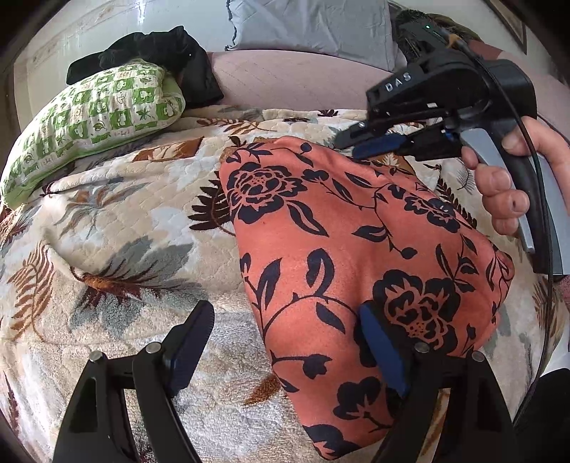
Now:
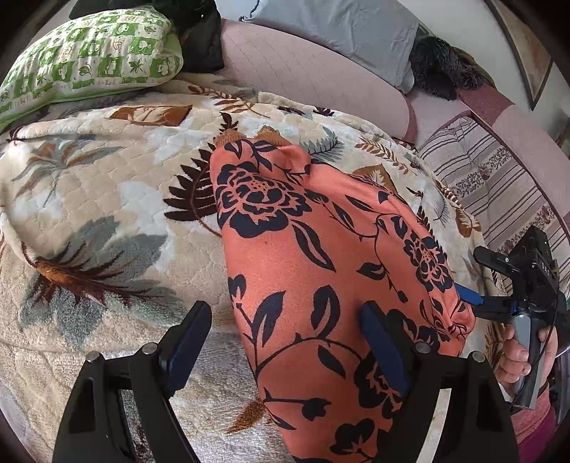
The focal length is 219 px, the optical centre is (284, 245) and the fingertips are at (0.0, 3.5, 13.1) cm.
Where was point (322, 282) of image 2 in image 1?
[315, 246]
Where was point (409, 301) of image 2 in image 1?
[415, 257]
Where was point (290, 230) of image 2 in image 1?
[285, 209]
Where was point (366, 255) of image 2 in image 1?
[366, 221]
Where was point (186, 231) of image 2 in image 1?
[209, 237]
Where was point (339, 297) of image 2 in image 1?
[332, 258]
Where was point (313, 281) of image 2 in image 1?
[306, 246]
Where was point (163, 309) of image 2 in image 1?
[187, 296]
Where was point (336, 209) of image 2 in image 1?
[335, 186]
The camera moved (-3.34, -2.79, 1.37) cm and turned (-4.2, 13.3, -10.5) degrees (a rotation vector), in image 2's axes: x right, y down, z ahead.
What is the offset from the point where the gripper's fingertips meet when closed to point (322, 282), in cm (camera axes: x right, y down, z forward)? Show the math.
Match in image 1: (315, 246)
Lens distortion: small
Corrected for the turn = (315, 246) rotated by (4.2, -13.3, 10.5) degrees = (265, 231)
Shift in x = 265 - 322 = -57 px
Pixels from centre = 265 - 284 = -19 px
Depth = (focal length * move right - pixels from centre * move ahead) / shift = (219 * (-3.34) - (-19) * 1.37) / (-57) = (-731.46 - (-26.03)) / (-57) = -705.43 / (-57) = 12.4 cm
Right of the camera = (x - centre x) * depth / focal length = (322 - 284) * 12.4 / 219 = 2.2 cm
Down from the camera = (y - centre y) * depth / focal length = (282 - 245) * 12.4 / 219 = 2.1 cm
From the fingertips = (right, down, depth) - fingertips = (2.2, 2.1, 12.4) - (0.0, 3.5, 13.1) = (2.2, -1.4, -0.7) cm
Would the fingertips close on that exact spot? maybe
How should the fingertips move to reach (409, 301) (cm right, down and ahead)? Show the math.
Match in image 1: (415, 257)
Lens distortion: large, but it has little effect on this depth
Corrected for the turn = (415, 257) rotated by (4.2, -13.3, 10.5) degrees = (351, 257)
Shift in x = 351 - 409 = -58 px
Pixels from centre = 351 - 284 = 67 px
Depth = (focal length * move right - pixels from centre * move ahead) / shift = (219 * (-3.34) - 67 * 1.37) / (-58) = (-731.46 - 91.79) / (-58) = -823.25 / (-58) = 14.2 cm
Right of the camera: about 9.5 cm
Down from the camera: about 4.2 cm
From the fingertips = (right, down, depth) - fingertips = (9.5, 4.2, 14.2) - (0.0, 3.5, 13.1) = (9.5, 0.7, 1.1) cm
Would the fingertips close on that exact spot? no
